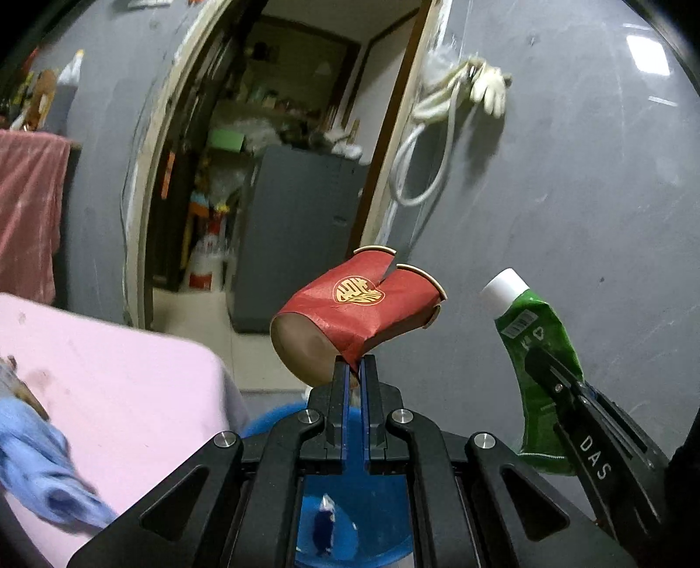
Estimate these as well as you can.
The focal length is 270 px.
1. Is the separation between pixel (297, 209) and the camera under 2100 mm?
Yes
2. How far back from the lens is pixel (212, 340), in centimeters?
105.8 cm
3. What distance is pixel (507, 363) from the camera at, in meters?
0.508 m
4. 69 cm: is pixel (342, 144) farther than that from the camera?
Yes
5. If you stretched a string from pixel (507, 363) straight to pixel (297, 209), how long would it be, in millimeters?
932 mm
